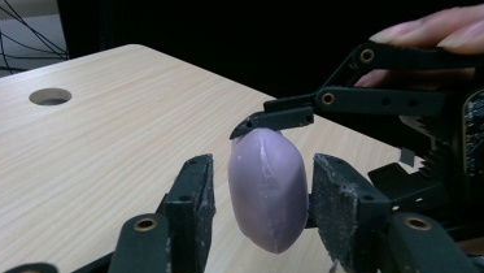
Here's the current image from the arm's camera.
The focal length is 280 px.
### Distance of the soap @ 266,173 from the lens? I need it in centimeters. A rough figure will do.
11 cm

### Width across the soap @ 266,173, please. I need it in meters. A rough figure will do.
0.03 m

